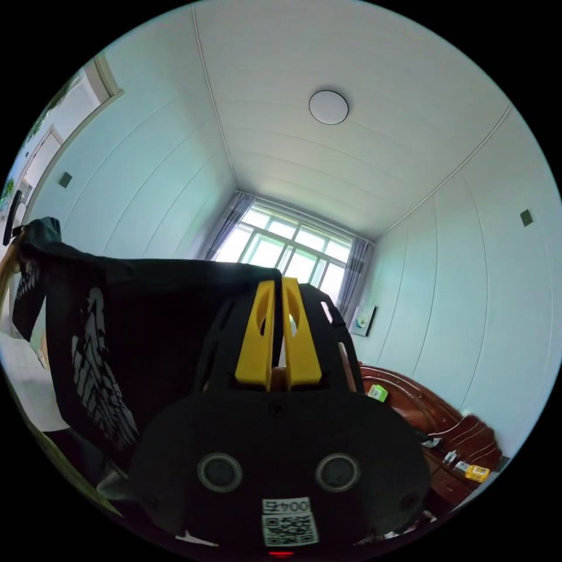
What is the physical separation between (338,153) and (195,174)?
7.021 ft

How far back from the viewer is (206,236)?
2.959m

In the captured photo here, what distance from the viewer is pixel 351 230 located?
10.254 ft

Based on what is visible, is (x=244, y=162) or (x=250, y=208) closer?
(x=244, y=162)

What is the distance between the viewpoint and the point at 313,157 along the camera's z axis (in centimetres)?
196.9

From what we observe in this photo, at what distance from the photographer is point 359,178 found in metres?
1.969

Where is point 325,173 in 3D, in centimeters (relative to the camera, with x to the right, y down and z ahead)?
(65.9, -176.0, 215.2)

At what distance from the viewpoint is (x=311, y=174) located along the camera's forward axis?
89.57 inches

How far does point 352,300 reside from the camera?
9.596 ft

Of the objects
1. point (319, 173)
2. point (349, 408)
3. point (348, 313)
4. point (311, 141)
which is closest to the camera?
point (349, 408)

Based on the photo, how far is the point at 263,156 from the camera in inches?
88.31

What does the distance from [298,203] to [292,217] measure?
0.329 meters

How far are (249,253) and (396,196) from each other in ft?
9.261

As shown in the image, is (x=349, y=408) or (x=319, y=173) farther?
(x=319, y=173)

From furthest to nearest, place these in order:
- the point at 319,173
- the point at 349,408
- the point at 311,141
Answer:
1. the point at 319,173
2. the point at 311,141
3. the point at 349,408

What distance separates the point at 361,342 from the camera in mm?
2206

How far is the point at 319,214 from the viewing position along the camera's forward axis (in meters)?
3.103

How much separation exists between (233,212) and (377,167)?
9.168ft

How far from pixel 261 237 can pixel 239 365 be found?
137.33 inches

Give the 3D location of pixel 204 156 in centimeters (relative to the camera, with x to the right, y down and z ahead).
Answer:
(-126.1, -209.6, 197.4)

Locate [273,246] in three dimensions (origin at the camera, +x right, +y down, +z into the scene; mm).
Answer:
(-198, -841, 3338)

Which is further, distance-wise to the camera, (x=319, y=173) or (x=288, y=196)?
(x=288, y=196)

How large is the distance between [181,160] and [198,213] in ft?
3.256
